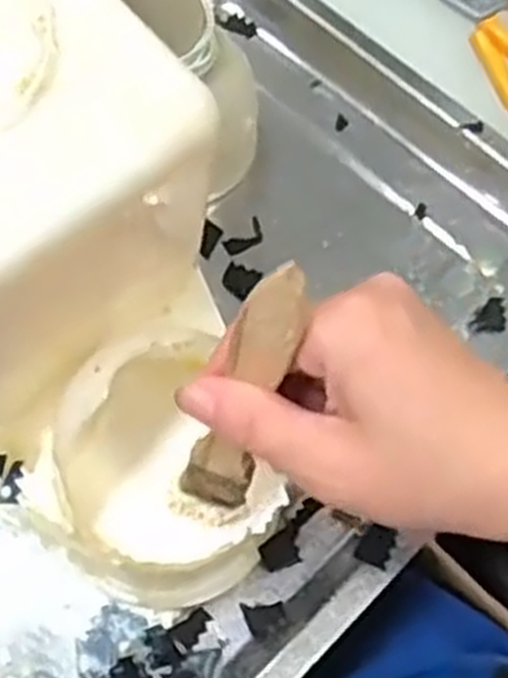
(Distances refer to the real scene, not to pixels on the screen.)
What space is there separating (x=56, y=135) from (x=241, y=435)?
0.105m

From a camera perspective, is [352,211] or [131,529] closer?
[131,529]

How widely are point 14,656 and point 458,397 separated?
212mm

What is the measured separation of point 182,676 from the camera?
1.255 feet

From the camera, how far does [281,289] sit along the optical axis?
265 mm

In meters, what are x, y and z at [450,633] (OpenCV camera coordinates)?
(0.092, 0.139, 0.463)

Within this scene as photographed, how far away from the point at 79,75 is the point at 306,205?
0.665 ft

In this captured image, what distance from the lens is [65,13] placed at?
298 millimetres

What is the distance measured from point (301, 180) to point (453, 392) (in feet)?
0.741

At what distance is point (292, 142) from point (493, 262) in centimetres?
11.3

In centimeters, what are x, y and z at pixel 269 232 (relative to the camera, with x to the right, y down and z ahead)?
(0.7, -5.1, 46.8)

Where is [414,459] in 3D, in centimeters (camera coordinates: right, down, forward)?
(4.4, 3.4, 27.5)

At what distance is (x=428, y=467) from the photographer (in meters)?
0.275

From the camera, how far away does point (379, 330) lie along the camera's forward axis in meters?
0.278

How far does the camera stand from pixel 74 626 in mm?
384

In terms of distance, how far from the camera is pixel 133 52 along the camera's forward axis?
0.296 meters

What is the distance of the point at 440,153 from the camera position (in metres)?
0.489

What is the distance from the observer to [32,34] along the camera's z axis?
29.4cm

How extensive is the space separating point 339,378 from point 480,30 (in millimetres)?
314

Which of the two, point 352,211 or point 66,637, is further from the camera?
point 352,211
